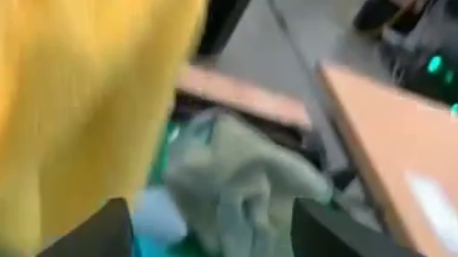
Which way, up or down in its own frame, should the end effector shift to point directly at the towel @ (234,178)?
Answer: down
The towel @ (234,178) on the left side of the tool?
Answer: nope
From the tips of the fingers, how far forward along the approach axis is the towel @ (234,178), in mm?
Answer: 351
